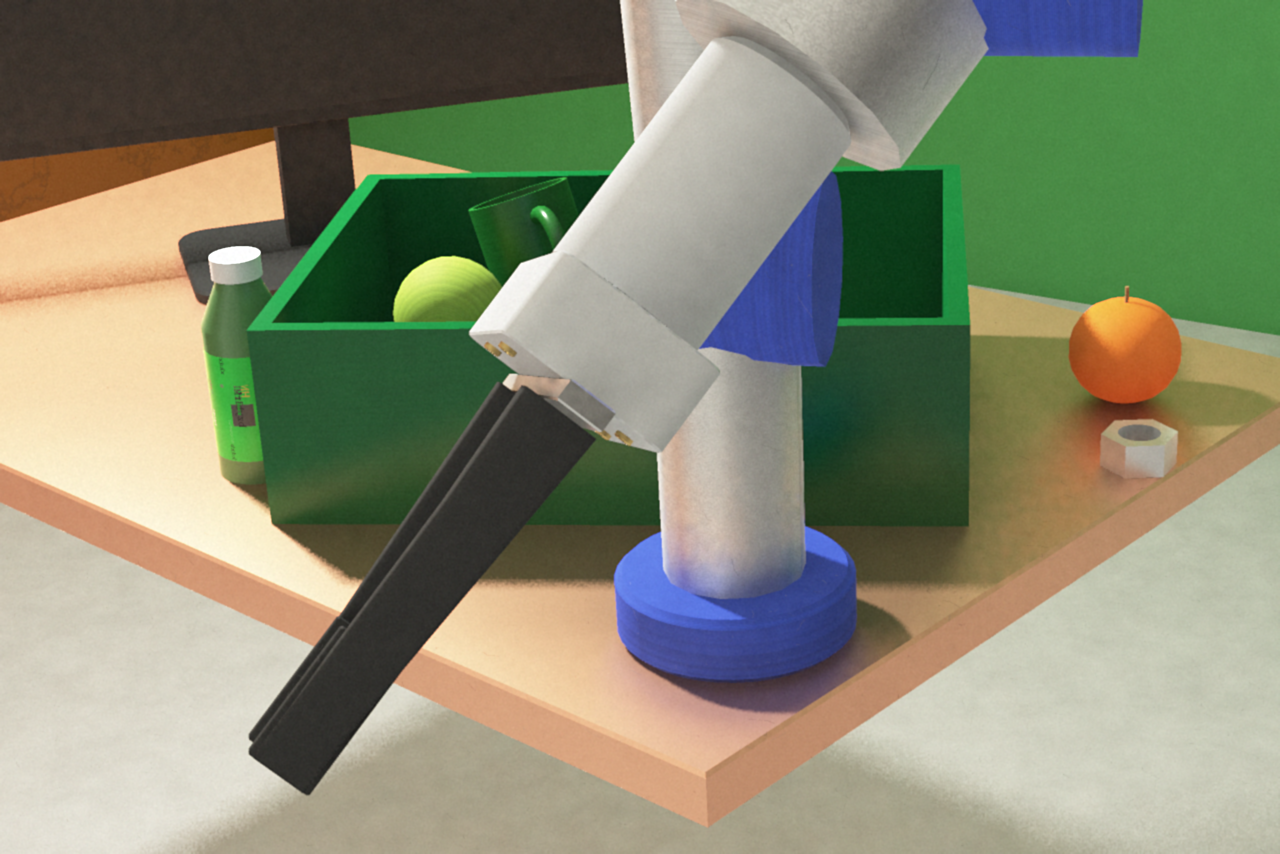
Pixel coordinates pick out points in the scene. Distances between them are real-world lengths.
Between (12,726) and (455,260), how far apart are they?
5.228 feet

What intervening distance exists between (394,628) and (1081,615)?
7.838 feet

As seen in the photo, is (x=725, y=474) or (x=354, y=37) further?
(x=354, y=37)

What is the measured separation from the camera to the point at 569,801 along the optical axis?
2.493 m

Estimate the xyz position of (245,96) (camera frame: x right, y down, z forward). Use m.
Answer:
(-0.297, -0.248, 1.663)

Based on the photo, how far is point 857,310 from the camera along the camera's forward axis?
149.6 cm

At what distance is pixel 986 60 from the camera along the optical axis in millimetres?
3820

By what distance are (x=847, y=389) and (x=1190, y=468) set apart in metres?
0.233

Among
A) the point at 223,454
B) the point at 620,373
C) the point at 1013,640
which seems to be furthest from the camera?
the point at 1013,640

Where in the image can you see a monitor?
(280, 84)

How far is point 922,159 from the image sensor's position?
12.997 feet

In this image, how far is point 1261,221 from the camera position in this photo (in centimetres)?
363.9

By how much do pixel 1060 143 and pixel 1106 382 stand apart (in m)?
2.520

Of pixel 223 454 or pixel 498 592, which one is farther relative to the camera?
pixel 223 454

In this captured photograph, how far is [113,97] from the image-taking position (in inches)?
64.36

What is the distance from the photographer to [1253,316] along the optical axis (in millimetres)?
3706

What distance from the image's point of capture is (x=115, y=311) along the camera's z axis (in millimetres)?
1638

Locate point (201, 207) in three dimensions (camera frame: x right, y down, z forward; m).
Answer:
(-0.371, -0.186, 1.870)
